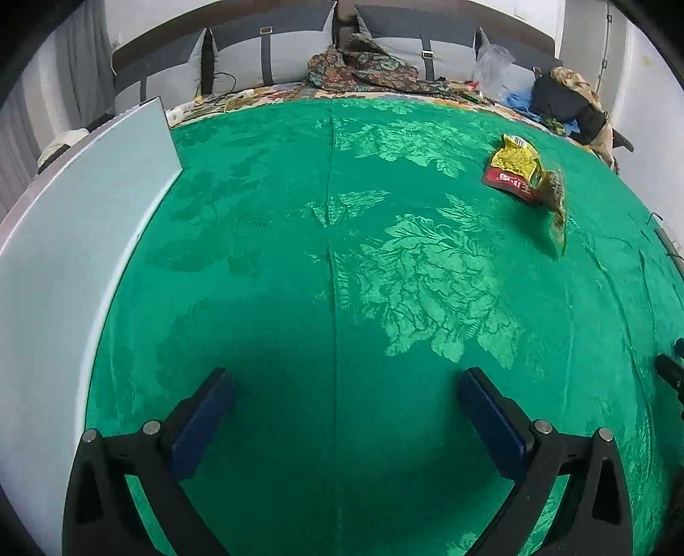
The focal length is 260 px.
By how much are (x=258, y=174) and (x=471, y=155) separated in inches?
9.05

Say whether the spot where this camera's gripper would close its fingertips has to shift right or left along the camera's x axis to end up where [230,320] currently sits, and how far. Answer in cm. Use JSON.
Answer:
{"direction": "left", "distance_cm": 6.1}

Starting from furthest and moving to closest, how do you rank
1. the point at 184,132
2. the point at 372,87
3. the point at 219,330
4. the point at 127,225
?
the point at 372,87 > the point at 184,132 > the point at 127,225 > the point at 219,330

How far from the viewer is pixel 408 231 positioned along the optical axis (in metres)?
0.168

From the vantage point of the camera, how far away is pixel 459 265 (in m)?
0.151

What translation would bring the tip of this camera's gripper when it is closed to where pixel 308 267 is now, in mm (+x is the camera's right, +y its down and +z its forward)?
(-21, -50, 20)

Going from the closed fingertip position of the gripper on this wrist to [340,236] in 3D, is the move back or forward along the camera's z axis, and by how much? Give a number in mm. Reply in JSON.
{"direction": "forward", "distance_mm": 34}

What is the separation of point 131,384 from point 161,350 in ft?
0.100

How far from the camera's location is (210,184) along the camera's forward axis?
212 millimetres

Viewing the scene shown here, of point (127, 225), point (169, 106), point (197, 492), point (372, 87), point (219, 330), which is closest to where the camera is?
point (197, 492)

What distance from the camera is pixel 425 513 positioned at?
77 mm

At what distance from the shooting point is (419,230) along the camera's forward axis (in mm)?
168

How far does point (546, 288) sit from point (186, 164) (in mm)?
379

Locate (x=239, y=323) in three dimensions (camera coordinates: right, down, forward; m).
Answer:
(-0.055, 0.015, 0.130)

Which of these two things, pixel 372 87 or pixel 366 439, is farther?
pixel 372 87

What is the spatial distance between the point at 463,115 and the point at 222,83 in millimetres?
1030

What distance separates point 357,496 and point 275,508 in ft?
0.114

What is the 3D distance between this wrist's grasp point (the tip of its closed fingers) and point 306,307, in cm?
3.4

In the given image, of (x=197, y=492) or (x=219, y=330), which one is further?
(x=219, y=330)

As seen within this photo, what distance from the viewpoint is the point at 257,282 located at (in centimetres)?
14.5

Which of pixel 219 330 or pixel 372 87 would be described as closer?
pixel 219 330

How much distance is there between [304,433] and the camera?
0.100 meters

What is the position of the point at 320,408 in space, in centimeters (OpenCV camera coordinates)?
(-1.0, 5.0, 10.6)

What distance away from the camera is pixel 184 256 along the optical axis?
15.9 cm

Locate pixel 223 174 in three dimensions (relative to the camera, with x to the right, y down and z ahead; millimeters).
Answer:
(-120, -117, 222)

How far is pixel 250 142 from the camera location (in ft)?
0.873

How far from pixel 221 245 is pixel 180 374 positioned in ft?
0.296
